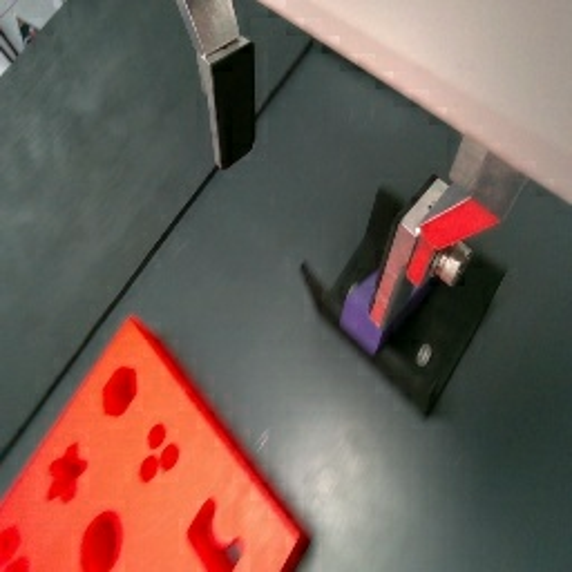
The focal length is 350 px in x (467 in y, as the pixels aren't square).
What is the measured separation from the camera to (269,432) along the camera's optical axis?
1.064 ft

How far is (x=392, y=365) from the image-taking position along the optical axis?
25.5 centimetres

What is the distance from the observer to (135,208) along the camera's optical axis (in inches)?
16.71

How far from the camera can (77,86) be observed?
1.284ft

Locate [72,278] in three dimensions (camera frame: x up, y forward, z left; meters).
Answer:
(0.009, 0.411, 0.244)

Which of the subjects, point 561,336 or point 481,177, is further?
point 561,336

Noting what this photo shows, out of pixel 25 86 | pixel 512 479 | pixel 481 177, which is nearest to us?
pixel 481 177

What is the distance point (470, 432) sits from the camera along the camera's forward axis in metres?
0.276

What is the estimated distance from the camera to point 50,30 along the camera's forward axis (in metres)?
0.379

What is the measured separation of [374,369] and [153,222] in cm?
29.3

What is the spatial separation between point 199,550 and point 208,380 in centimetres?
12.4

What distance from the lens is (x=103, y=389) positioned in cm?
33.5

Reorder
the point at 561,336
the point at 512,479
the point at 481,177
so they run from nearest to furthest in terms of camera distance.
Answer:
the point at 481,177 → the point at 512,479 → the point at 561,336

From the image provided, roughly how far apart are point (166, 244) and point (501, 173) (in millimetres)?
409

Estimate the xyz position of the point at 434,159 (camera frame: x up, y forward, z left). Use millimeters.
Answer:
(102, 367, -164)

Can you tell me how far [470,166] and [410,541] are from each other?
0.814 ft

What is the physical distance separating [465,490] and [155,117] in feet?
1.403

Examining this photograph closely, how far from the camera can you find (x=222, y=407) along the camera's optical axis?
13.63 inches

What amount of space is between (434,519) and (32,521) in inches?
13.51

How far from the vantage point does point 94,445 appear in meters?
0.316

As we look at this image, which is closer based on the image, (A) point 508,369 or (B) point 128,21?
(A) point 508,369

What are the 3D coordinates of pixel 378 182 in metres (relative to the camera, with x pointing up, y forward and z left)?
(0.087, 0.379, -0.108)
